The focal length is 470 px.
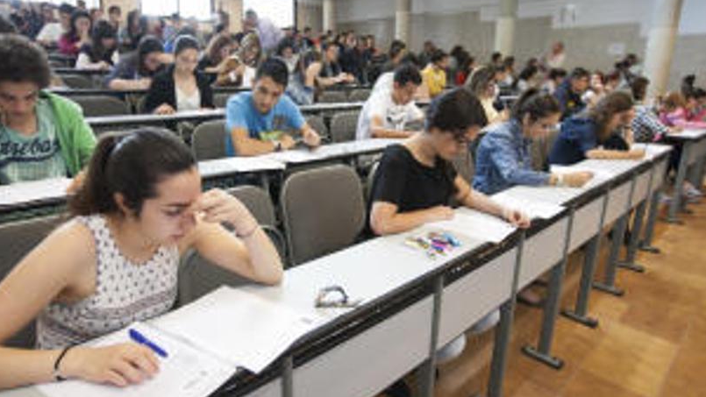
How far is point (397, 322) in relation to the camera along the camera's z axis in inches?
46.7

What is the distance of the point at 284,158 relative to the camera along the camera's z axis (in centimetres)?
256

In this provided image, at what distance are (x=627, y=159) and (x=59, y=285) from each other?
294 cm

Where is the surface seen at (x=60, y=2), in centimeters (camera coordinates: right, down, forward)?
(-604, -405, 959)

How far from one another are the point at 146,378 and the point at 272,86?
212cm

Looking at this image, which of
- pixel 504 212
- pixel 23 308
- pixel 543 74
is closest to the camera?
pixel 23 308

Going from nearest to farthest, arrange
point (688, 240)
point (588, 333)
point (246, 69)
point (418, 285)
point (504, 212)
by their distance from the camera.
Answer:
point (418, 285), point (504, 212), point (588, 333), point (688, 240), point (246, 69)

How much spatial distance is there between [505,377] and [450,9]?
11.2 m

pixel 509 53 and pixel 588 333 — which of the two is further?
pixel 509 53

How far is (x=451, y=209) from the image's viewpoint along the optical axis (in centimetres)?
172

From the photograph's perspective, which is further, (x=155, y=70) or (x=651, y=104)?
(x=651, y=104)

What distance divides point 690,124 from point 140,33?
6290mm

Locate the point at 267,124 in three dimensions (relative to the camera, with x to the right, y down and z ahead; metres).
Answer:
(-0.52, -0.45, 2.86)

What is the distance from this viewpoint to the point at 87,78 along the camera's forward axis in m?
4.69

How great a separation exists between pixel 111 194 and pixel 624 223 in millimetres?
2742

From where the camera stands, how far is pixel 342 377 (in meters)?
1.08

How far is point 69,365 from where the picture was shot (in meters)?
0.77

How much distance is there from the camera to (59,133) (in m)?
1.88

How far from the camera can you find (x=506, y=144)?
92.3 inches

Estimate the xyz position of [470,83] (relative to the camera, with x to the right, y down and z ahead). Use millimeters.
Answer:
(1030, -1009, 4186)

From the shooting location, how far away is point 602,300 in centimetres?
280

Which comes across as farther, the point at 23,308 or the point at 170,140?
the point at 170,140

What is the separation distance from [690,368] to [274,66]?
8.27ft
